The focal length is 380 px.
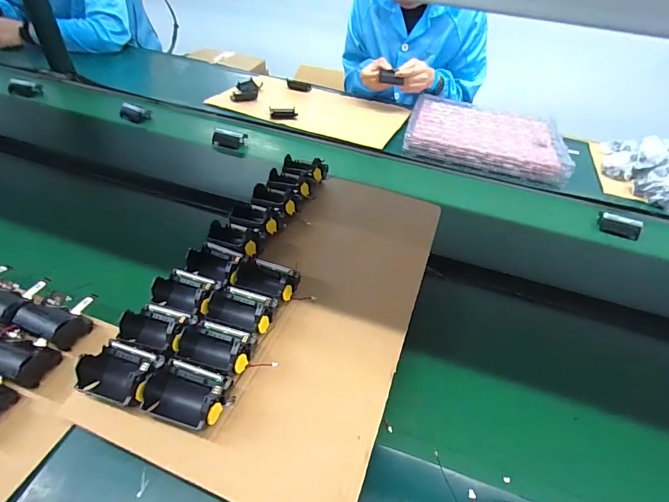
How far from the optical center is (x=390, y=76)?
0.983m

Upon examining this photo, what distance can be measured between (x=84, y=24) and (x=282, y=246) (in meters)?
1.072

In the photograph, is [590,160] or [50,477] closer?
[50,477]

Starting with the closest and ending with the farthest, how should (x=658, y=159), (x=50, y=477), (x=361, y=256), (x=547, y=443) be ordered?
1. (x=50, y=477)
2. (x=547, y=443)
3. (x=361, y=256)
4. (x=658, y=159)

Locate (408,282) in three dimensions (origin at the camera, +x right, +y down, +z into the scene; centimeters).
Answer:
(10.4, 4.5, 53.1)

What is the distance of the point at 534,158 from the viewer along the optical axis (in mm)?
837

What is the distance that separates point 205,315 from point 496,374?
372 mm

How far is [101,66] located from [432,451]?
131.7 centimetres

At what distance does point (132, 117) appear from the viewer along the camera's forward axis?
0.891 meters

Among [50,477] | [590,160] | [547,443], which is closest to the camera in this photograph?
[50,477]

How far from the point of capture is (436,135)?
879 millimetres

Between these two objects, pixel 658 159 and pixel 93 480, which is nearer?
pixel 93 480

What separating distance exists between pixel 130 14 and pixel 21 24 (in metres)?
0.291

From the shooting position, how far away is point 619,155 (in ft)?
3.040

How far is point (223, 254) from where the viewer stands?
509 millimetres

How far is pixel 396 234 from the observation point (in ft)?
1.950

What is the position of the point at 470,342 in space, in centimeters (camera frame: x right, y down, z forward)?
(18.6, 12.5, 51.6)

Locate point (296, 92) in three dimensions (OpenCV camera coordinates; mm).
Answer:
(-110, -453, 1079)

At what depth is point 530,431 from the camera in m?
0.448

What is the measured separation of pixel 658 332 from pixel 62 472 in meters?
0.781

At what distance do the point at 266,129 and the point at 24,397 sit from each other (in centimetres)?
68.6

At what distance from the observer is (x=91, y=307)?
500 millimetres

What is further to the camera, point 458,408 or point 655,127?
point 655,127
